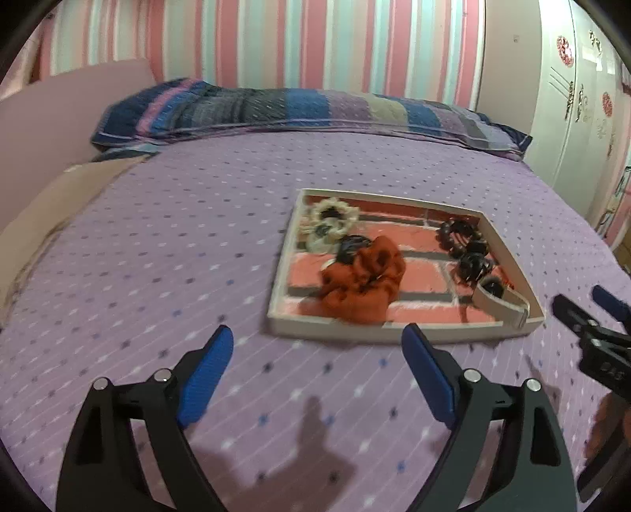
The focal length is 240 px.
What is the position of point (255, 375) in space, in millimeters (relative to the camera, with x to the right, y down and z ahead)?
(-54, 104, 194)

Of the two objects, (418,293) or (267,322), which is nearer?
(267,322)

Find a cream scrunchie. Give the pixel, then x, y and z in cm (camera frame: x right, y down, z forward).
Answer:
[333,223], at (2.4, -4.7, 32.4)

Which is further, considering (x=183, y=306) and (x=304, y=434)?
(x=183, y=306)

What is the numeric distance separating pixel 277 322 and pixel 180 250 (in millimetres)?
205

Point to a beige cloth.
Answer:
[36,221]

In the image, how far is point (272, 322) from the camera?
0.214 meters

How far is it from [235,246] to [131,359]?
0.205 metres

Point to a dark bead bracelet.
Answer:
[458,234]

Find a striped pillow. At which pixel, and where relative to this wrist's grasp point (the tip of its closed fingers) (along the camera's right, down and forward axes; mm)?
(300, 110), offset (-61, -598, 673)

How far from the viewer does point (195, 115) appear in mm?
783

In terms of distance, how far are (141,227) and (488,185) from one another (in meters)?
0.868

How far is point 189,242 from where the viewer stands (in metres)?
0.330

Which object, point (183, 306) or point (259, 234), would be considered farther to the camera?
point (259, 234)

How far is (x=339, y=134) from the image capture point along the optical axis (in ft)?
2.635

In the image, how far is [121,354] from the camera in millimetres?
182

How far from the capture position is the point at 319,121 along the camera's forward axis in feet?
2.675

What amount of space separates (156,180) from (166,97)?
2.500 ft

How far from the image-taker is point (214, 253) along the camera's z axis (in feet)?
1.033

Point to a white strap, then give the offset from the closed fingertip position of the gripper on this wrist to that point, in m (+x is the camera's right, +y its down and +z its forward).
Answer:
(503, 303), offset (0.198, 0.013, 0.068)

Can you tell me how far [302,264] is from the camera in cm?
30.1

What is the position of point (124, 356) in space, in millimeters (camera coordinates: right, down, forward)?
(-202, 104, 181)

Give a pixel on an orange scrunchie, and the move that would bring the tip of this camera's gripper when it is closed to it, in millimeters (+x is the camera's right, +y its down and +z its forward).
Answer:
(361, 282), offset (42, -13, 90)
